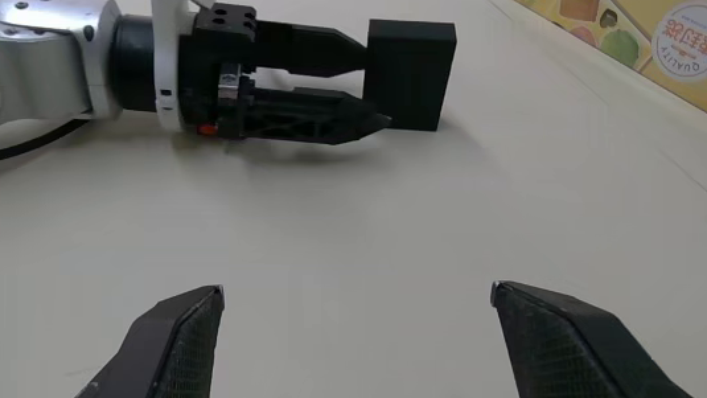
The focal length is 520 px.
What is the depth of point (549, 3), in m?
0.395
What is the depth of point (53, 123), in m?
0.287
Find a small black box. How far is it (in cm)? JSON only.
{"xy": [411, 54], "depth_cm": 26.5}
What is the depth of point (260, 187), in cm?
25.8
